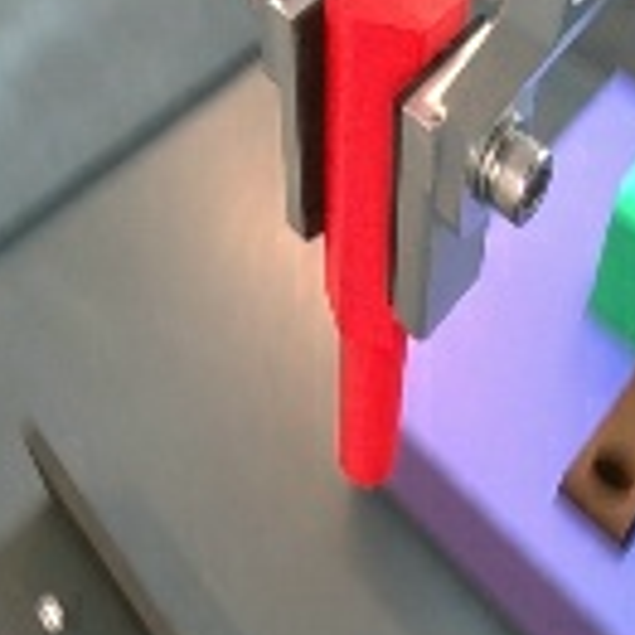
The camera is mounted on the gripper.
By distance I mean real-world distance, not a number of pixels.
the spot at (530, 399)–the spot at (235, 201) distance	9.1 inches
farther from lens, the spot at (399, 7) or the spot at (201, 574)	the spot at (201, 574)
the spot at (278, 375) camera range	16.6 inches
